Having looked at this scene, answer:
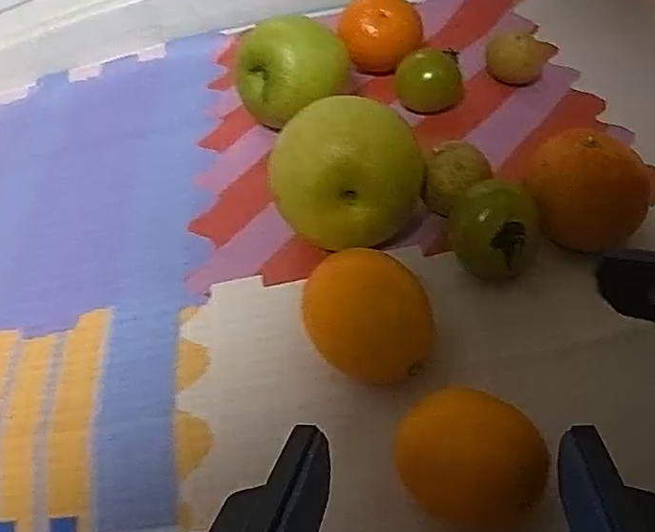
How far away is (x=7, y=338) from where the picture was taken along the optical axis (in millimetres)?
195

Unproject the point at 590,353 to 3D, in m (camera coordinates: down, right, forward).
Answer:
(0.025, 0.074, 0.153)

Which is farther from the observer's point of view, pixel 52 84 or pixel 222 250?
pixel 52 84

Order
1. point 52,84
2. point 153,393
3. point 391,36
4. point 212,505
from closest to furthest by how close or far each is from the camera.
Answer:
1. point 212,505
2. point 153,393
3. point 391,36
4. point 52,84

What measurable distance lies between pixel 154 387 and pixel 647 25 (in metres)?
0.316

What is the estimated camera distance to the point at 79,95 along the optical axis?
1.003 feet

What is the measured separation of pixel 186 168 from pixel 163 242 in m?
0.044

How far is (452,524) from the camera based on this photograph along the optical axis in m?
0.128

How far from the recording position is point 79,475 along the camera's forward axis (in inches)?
6.02

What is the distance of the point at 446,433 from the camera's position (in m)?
0.117

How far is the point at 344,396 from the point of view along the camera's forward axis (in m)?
0.158

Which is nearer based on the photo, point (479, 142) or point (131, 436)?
point (131, 436)

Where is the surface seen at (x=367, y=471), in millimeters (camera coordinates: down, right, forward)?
(52, 9, 142)

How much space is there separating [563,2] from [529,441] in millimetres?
283

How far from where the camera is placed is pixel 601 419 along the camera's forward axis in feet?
0.454

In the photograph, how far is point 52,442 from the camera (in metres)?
0.162

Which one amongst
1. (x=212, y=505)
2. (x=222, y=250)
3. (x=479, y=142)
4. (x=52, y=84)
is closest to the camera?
(x=212, y=505)

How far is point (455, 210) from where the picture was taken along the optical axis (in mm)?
169

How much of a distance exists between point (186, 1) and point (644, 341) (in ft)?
0.945

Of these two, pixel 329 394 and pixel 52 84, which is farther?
pixel 52 84

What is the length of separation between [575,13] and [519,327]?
0.226 m

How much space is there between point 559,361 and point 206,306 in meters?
0.111

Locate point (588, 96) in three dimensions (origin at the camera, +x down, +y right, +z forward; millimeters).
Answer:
(-80, 117, 243)
